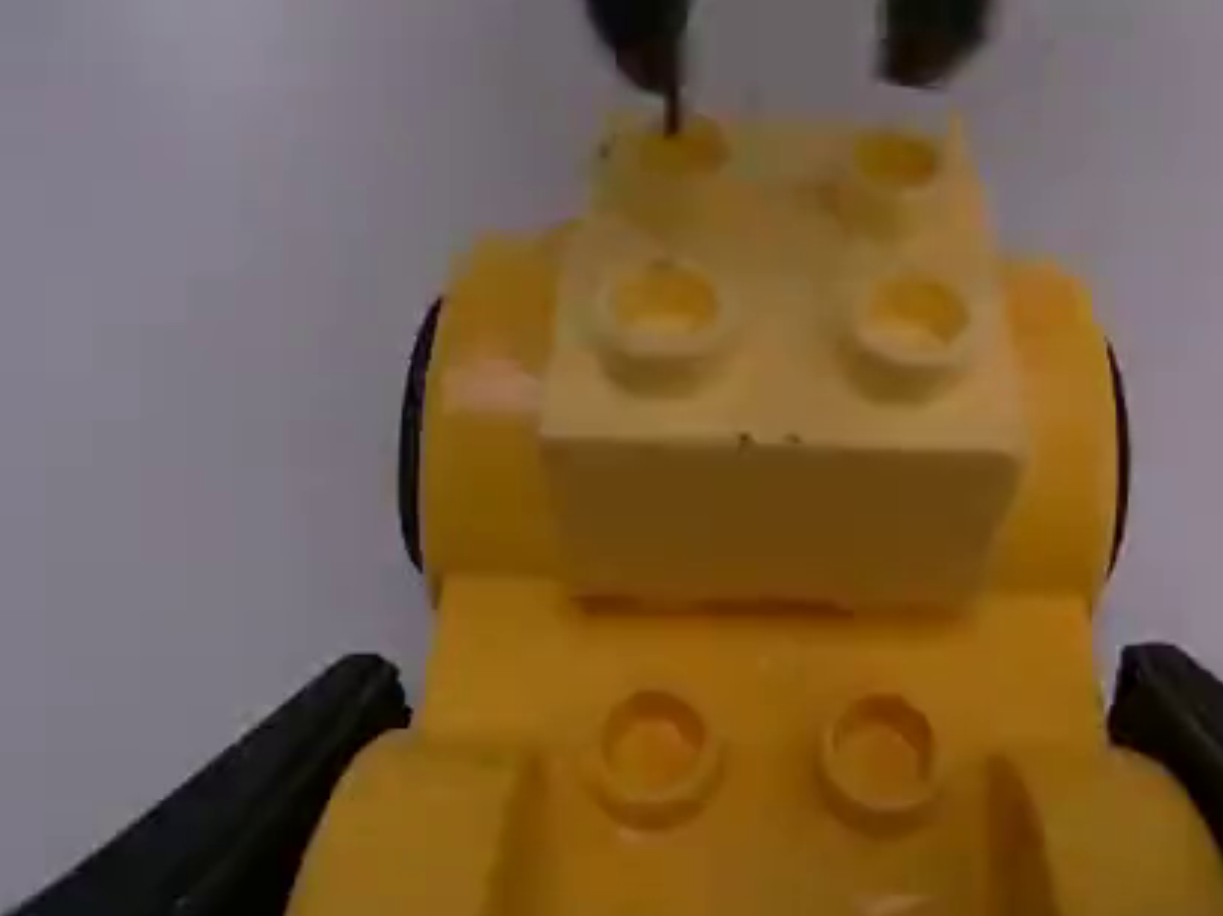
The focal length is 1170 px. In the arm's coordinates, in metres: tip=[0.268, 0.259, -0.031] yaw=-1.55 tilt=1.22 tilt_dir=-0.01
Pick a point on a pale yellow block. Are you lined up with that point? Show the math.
Pale yellow block: pixel (784, 513)
Spot straight below the gripper: (770, 717)
Error right in the picture ≈ 0.000 m
Error up in the picture ≈ 0.005 m
Picture right, in the arm's axes = (cos(yaw), sin(yaw)) = (cos(-1.55), sin(-1.55)) = (0.021, -1.000)
Picture up, in the arm's axes = (-sin(yaw), cos(yaw)) = (1.000, 0.021)
Move = error right × picture right + error up × picture up = 0.000 × (0.021, -1.000) + 0.005 × (1.000, 0.021) = (0.005, 0.000) m
Target = tip + move = (0.268, 0.259) + (0.005, 0.000) = (0.273, 0.259) m
Distance to move = √(0.005² + 0.000²) = 0.005 m
Lined up (within 0.02 m)? 0.005 < 0.02, so yes
